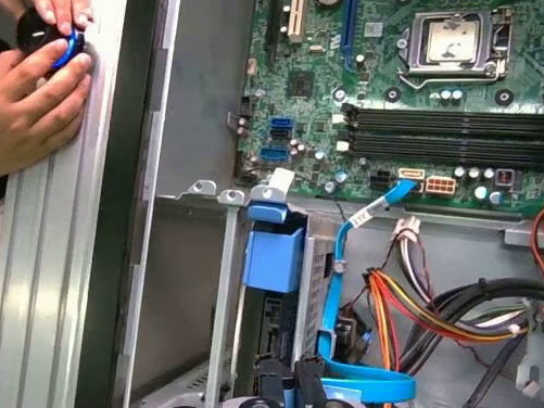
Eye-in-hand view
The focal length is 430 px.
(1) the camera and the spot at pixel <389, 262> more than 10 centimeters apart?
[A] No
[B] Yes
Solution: [B]
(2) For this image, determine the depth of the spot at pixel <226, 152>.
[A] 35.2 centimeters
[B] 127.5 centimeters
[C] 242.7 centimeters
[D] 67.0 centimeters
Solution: [A]
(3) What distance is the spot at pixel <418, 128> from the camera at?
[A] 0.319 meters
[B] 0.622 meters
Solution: [A]
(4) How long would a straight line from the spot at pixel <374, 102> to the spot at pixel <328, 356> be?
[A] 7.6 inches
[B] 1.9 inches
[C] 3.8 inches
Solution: [A]
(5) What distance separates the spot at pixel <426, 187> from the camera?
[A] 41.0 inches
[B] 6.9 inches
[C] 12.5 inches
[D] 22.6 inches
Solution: [C]
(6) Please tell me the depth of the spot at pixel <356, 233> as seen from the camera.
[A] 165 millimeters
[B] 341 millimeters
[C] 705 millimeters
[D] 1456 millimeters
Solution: [B]
